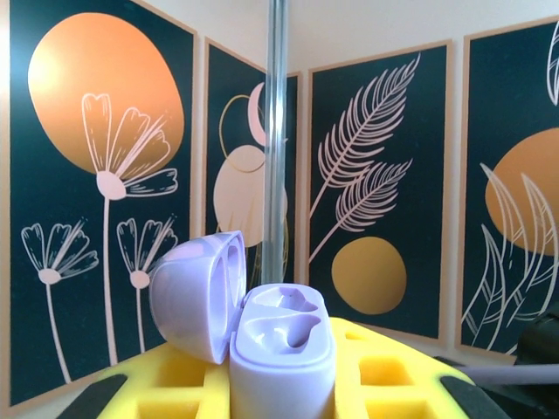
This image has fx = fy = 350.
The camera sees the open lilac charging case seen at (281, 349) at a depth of 3.0 in.
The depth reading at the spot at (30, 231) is 18.2 in.
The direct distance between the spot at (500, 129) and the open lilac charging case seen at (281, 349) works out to 29.0 in.
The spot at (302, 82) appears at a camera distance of 34.9 in.
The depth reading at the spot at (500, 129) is 25.7 in.
